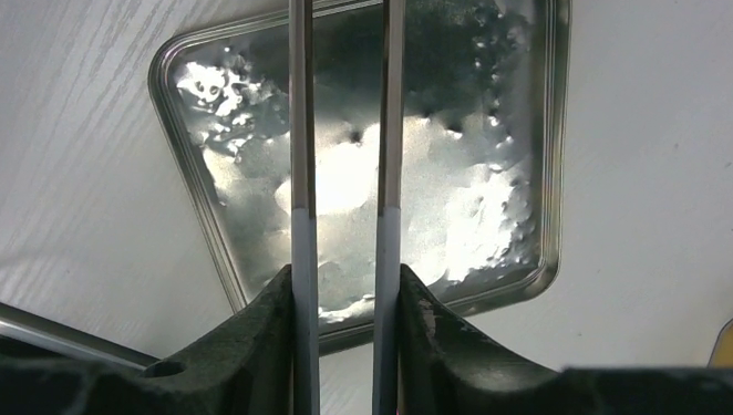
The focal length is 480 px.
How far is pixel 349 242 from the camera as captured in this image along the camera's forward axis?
0.837ft

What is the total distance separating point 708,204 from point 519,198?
0.433 feet

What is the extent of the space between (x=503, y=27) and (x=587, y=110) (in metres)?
0.069

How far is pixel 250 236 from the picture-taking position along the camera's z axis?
0.241m

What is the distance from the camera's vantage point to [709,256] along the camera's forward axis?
0.322 m

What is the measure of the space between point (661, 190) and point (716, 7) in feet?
0.332

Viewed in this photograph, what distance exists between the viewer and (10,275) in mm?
226

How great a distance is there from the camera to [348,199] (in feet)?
0.799

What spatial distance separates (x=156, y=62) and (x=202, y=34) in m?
0.022

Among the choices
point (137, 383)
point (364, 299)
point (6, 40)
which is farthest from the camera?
point (364, 299)

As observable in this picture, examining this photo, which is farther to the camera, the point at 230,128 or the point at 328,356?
the point at 328,356

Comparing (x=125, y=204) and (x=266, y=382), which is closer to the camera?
(x=266, y=382)

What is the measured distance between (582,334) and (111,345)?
0.982 ft

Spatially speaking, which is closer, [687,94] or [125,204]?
[125,204]

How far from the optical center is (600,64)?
0.241 metres

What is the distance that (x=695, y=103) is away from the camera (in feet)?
0.863

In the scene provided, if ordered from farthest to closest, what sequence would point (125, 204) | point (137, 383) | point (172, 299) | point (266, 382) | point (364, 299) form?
point (364, 299) > point (172, 299) > point (125, 204) > point (266, 382) > point (137, 383)

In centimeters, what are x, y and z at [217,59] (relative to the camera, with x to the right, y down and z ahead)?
(-6.3, -6.3, 20.0)

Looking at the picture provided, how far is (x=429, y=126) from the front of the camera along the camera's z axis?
234mm

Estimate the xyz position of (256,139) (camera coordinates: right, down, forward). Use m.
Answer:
(-0.051, -0.031, 0.220)

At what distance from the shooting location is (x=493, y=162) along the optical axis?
0.251m

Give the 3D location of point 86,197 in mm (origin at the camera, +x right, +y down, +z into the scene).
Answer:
(-129, -5, 216)

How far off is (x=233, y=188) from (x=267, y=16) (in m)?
0.080
